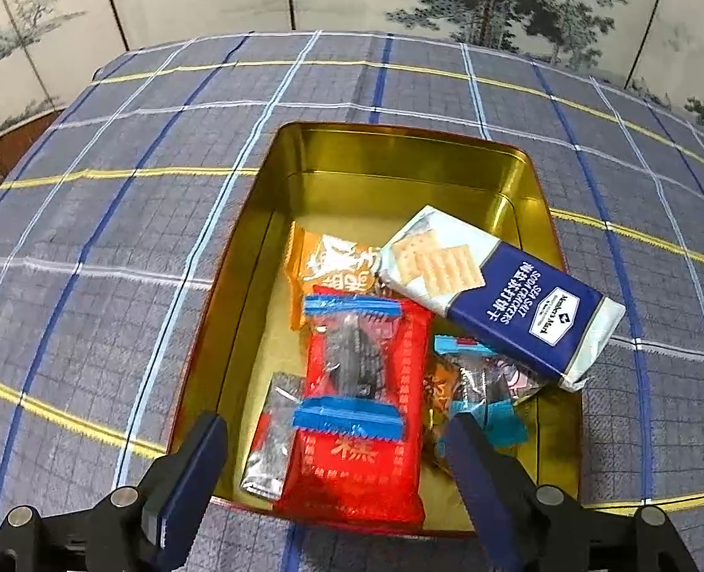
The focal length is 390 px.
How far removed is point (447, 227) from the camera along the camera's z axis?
0.646ft

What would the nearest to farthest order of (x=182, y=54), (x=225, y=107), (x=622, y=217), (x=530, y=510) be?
(x=530, y=510) < (x=622, y=217) < (x=225, y=107) < (x=182, y=54)

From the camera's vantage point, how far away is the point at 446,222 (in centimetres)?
19.9

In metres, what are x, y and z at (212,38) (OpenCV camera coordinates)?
(-0.209, -0.391, 0.488)

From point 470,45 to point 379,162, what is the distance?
1.174 feet

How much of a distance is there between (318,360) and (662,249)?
315 millimetres

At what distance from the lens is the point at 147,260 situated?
0.249 m

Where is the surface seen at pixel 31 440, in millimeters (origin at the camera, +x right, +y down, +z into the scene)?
(-208, 96, 173)

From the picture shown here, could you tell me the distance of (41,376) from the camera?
19.8cm

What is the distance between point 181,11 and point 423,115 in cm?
91.3

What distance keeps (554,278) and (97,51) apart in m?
1.334

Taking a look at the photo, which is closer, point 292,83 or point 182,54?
point 292,83

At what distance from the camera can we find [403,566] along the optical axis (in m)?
0.151

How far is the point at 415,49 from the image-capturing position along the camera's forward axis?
1.458 ft

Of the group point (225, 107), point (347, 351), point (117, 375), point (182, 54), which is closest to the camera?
point (347, 351)

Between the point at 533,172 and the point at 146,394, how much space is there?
0.907 ft

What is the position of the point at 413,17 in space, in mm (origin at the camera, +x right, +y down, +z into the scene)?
(160, -679, 805)

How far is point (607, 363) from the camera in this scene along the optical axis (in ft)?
0.675

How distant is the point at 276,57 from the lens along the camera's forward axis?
1.399 ft

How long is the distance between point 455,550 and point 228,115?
40.0 cm

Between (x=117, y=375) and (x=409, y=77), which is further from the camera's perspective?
(x=409, y=77)

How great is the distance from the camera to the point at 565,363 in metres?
0.140

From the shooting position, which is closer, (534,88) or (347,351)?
(347,351)
